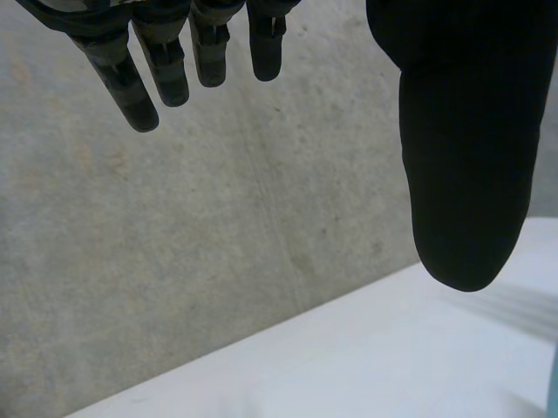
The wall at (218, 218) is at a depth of 68 centimetres.
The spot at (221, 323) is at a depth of 68 centimetres.
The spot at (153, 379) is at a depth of 65 centimetres.
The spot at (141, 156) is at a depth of 63 centimetres.
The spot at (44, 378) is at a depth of 60 centimetres.
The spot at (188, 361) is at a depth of 67 centimetres.
